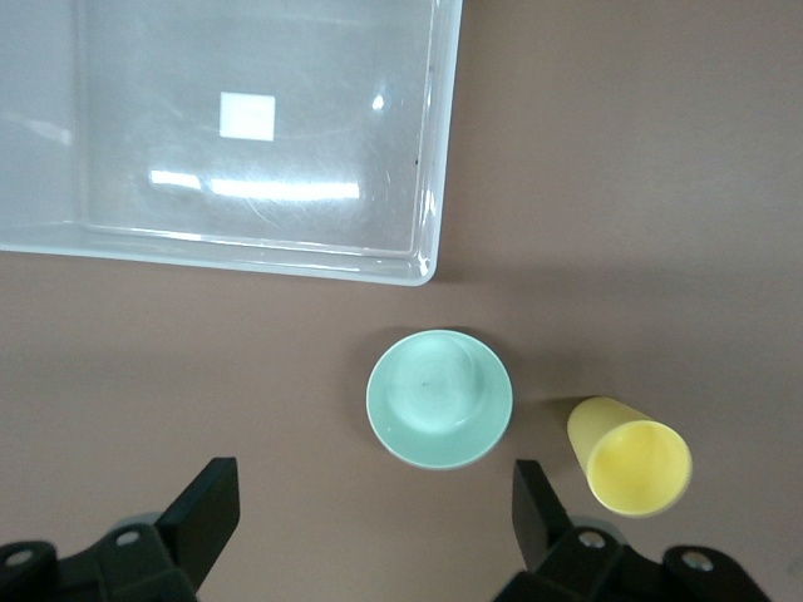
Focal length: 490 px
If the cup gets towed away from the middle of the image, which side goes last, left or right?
left
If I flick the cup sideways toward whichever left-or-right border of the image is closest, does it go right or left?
right
